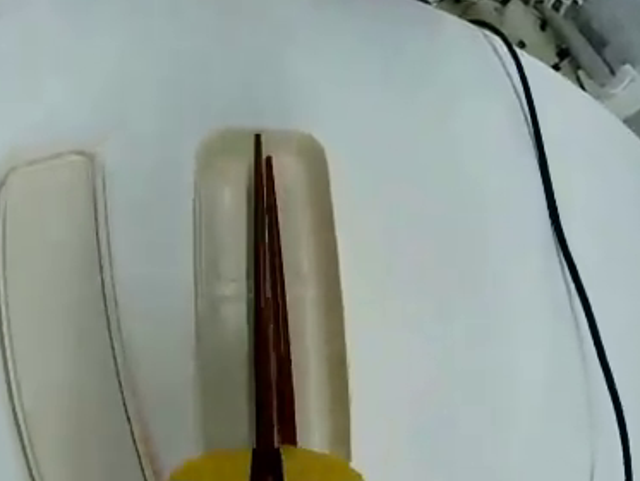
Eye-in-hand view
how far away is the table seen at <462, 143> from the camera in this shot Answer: It's roughly 21.9 cm from the lens.
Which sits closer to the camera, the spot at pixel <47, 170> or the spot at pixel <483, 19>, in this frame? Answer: The spot at pixel <47, 170> is closer to the camera.
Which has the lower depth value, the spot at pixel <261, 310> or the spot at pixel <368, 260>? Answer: The spot at pixel <261, 310> is the nearer one.
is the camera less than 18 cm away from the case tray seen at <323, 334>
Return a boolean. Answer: true
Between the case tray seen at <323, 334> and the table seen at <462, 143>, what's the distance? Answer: About 15.7 cm.
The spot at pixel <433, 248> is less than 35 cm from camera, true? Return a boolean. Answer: true
